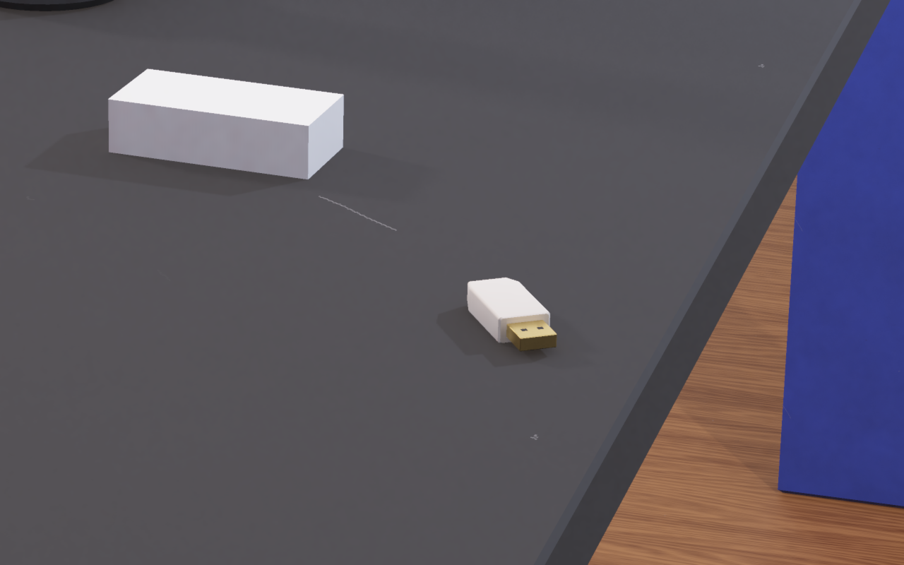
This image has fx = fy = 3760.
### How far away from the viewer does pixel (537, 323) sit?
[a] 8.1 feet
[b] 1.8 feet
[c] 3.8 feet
c

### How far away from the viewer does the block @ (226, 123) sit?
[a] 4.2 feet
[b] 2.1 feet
a

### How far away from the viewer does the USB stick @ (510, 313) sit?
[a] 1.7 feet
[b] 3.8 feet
b

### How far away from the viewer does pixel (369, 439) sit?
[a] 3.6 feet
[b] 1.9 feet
a

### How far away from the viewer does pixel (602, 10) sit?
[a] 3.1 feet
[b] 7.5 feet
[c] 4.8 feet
c

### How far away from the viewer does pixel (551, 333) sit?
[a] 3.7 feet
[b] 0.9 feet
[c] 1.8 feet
a

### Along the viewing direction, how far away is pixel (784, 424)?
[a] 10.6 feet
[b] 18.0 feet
a

